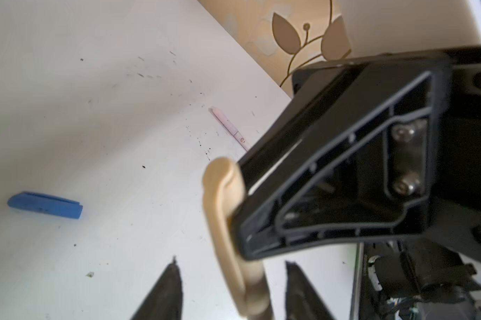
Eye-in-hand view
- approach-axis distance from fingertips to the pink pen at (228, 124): 33.6cm
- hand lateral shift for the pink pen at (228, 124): 0.6cm left
